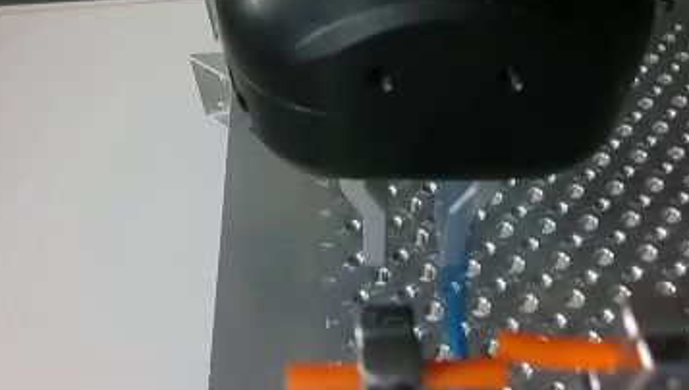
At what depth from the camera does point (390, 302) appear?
9.78 inches

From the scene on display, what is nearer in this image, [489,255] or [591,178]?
[489,255]

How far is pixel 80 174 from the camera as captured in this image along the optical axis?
338mm

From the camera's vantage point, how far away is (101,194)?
32.6 centimetres

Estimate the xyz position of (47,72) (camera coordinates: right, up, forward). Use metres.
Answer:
(-0.201, 0.083, 0.414)

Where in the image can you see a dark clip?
(386, 352)

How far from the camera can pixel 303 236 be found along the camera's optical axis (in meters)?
0.275

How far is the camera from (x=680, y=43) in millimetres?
362

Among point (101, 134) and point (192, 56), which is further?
point (192, 56)

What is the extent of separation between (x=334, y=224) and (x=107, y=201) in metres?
0.130

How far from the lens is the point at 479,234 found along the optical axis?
27.0 cm

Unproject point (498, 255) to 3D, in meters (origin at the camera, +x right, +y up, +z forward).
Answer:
(0.070, -0.027, 0.261)

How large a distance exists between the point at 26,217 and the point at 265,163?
0.130 m

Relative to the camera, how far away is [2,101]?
1.288ft

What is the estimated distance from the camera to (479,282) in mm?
252

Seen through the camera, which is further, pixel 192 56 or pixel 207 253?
pixel 192 56

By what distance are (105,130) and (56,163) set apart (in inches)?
1.34

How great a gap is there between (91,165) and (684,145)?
32.4 cm
